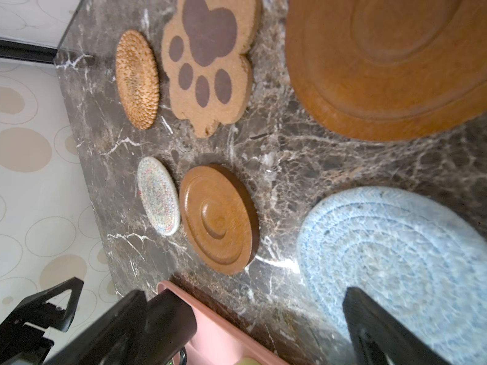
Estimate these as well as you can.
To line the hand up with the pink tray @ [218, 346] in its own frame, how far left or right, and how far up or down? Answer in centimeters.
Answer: In gripper coordinates, pointing the fingers straight at the pink tray @ [218, 346] calls for a shift of 3.5 cm to the left and 22.4 cm down.
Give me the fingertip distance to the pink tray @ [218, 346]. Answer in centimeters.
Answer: 24.6 cm in a straight line.
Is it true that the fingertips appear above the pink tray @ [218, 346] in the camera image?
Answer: Yes.
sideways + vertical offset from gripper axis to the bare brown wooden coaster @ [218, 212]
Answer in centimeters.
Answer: It's 2.5 cm to the left and 3.1 cm down.
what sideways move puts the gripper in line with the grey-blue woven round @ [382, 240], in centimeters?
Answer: Roughly 7.9 cm to the right.
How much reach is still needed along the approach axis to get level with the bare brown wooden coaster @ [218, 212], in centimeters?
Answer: Roughly 11.2 cm.
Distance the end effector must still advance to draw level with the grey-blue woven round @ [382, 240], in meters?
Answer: Roughly 0.029 m.
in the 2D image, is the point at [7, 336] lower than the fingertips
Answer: Yes.
